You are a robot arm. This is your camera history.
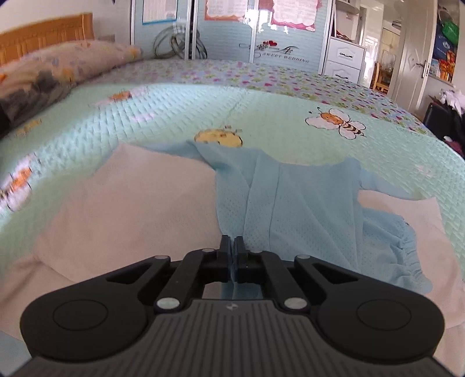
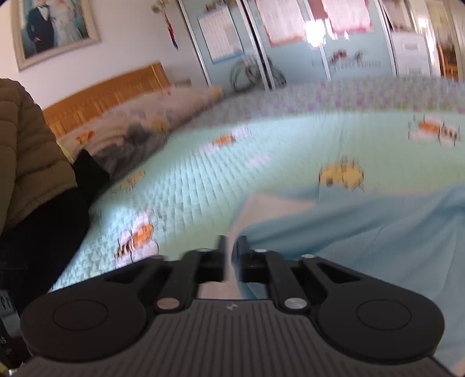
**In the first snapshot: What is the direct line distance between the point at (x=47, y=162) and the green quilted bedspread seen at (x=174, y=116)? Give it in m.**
Straight line: 0.259 m.

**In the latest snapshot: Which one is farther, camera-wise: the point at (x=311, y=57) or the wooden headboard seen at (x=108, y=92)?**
The point at (x=311, y=57) is more distant.

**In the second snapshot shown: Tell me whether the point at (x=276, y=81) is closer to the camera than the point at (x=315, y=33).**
No.

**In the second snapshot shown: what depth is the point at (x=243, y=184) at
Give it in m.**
It's roughly 0.374 m from the lens.

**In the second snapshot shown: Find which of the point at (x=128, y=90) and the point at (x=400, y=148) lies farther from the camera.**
My answer is the point at (x=128, y=90).

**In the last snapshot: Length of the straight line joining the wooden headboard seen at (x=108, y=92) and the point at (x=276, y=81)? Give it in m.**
Around 1.642 m.

